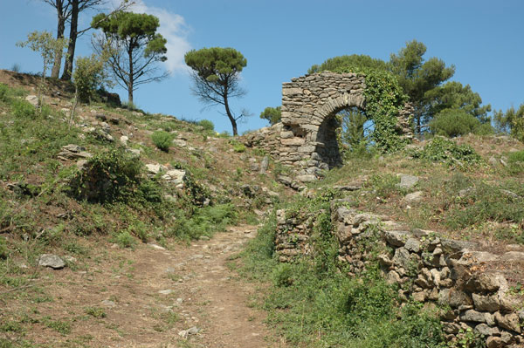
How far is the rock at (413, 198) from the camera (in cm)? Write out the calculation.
Endpoints: (402, 200), (424, 195)
Actual size ≈ 34.8 cm
Size in pixels = √((424 - 402)² + (200 - 195)²) = 23 px
Focal length ≈ 410 px
Distance = focal length × actual size / size in pixels = 410 × 34.8 / 23 = 620.3 cm
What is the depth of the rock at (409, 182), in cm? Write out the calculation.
Endpoints: (399, 181), (418, 181)
Actual size ≈ 33.4 cm
Size in pixels = 418 - 399 = 19 px
Distance = focal length × actual size / size in pixels = 410 × 33.4 / 19 = 720.7 cm
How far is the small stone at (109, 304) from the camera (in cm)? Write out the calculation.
Endpoints: (100, 302), (116, 305)
Actual size ≈ 22.1 cm
Size in pixels = √((116 - 100)² + (305 - 302)²) = 16 px
Distance = focal length × actual size / size in pixels = 410 × 22.1 / 16 = 566.3 cm
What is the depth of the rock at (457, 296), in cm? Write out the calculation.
Endpoints: (438, 293), (472, 303)
Actual size ≈ 33.2 cm
Size in pixels = √((472 - 438)² + (303 - 293)²) = 35 px
Distance = focal length × actual size / size in pixels = 410 × 33.2 / 35 = 388.9 cm
